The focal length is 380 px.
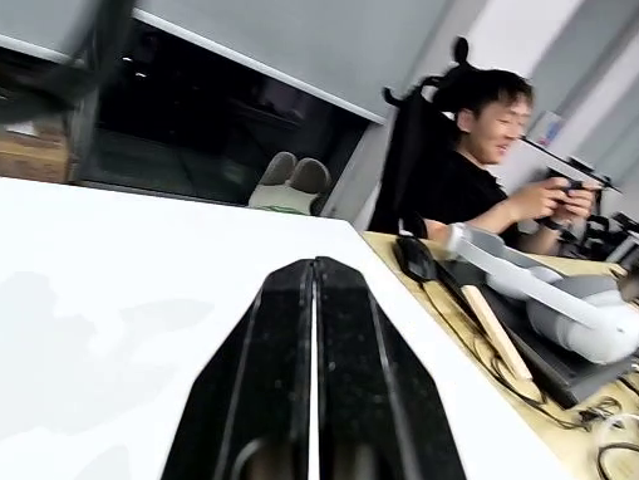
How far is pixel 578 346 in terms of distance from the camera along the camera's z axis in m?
0.508

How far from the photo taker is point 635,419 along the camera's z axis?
0.502 m

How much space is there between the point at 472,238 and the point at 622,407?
1.002 feet

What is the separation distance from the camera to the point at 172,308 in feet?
1.005

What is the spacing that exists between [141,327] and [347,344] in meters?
0.256

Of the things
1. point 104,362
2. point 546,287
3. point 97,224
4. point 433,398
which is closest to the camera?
point 433,398

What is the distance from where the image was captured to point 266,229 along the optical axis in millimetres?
479

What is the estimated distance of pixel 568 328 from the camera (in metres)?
0.511

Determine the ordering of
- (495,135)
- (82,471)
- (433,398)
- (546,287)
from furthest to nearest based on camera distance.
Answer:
(495,135) → (546,287) → (82,471) → (433,398)

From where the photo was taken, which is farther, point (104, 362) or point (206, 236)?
point (206, 236)

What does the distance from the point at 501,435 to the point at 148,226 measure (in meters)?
0.393

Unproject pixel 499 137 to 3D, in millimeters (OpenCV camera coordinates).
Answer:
(488, -278, 1046)

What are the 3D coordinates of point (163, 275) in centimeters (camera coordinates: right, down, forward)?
(-13.6, 3.1, 33.1)

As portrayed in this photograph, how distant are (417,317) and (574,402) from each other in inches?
8.14

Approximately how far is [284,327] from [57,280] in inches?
11.01

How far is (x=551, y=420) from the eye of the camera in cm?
43.1

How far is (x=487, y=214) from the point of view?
102.4cm

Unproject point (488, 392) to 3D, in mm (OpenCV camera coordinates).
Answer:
(179, 162, 405)

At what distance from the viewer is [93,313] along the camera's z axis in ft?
0.883

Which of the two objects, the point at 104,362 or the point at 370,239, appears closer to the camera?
the point at 104,362

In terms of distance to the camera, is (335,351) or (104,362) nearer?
(335,351)

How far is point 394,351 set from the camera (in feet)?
0.216

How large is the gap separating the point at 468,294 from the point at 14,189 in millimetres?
529
